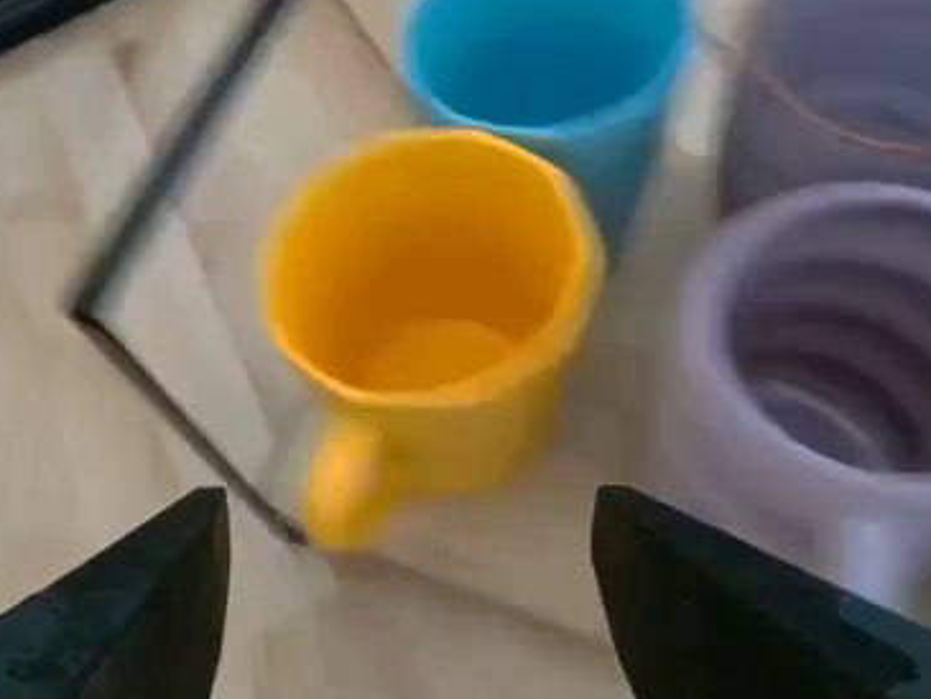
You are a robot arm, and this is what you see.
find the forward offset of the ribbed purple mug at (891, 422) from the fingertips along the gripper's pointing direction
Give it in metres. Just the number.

0.113

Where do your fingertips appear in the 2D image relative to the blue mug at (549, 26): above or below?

below

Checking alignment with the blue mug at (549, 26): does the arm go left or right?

right

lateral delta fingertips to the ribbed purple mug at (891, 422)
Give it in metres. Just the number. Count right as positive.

0.141

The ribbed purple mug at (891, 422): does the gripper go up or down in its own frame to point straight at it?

down

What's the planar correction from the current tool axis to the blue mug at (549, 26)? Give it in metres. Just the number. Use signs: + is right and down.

[0.061, -0.069]

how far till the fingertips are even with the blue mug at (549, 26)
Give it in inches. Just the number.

8.6

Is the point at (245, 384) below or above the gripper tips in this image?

above

